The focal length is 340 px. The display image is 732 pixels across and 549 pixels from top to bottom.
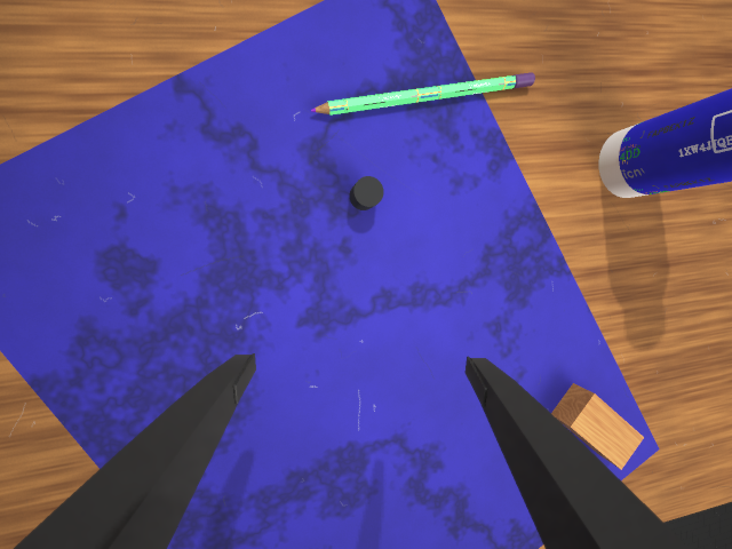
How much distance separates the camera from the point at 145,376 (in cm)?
18.5

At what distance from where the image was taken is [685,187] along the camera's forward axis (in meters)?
0.20

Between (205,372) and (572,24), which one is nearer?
(205,372)

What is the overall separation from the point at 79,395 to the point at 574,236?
12.12 inches

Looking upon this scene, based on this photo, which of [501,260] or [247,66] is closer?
[247,66]

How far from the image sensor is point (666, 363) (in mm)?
253

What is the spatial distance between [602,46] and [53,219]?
339 millimetres

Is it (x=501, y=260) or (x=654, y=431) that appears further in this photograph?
(x=654, y=431)

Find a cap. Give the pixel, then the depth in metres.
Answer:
(366, 193), 0.184 metres

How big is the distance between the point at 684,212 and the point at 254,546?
0.36 m

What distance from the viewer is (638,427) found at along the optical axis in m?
0.25

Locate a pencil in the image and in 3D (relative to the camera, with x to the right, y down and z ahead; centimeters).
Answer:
(424, 94), at (3.4, -10.3, 19.7)

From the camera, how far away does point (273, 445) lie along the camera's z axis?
20.1 centimetres

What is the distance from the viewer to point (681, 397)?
0.26m

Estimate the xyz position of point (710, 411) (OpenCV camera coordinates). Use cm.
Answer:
(26.5, 10.5, 26.4)

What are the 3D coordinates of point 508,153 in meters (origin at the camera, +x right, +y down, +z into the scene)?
(0.090, -0.076, 0.217)

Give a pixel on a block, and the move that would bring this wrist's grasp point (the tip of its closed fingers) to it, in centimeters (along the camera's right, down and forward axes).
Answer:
(597, 426), offset (15.1, 7.0, 11.4)

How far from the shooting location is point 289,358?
200 millimetres

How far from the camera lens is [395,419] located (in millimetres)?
214

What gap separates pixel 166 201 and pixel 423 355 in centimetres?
17.1
